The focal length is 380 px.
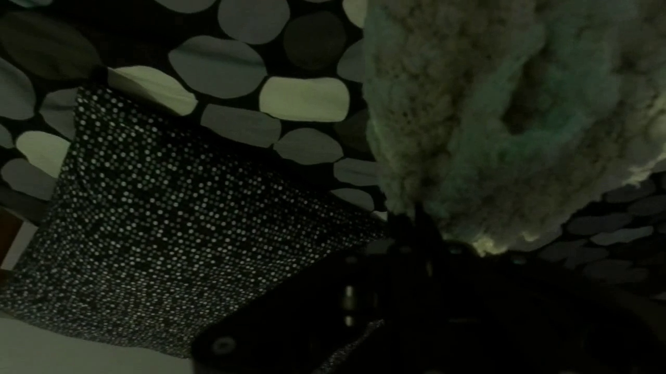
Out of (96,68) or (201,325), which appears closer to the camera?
(96,68)

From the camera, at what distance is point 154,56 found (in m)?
0.34

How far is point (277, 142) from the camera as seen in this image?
1.436ft

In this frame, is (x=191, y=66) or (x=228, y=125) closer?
(x=191, y=66)

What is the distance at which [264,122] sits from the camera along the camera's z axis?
1.330 feet

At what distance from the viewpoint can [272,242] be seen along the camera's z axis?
46.1 centimetres

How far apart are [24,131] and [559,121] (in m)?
0.53

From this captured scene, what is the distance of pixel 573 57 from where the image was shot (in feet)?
0.50

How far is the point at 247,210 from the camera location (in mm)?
439

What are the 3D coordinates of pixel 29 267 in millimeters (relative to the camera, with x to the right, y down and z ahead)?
(-380, 98, 476)

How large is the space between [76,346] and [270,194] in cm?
61.6

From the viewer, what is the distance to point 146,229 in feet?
1.35

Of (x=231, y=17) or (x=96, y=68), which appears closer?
(x=231, y=17)

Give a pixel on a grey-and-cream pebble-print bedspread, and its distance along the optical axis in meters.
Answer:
[224,67], 0.339 meters

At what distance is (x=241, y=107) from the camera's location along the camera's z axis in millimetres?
384

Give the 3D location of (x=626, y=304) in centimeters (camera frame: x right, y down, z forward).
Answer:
(7.5, 3.0, 9.8)

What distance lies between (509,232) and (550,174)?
0.103 feet

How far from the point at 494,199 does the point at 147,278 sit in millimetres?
417

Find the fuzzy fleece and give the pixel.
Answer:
(469, 120)
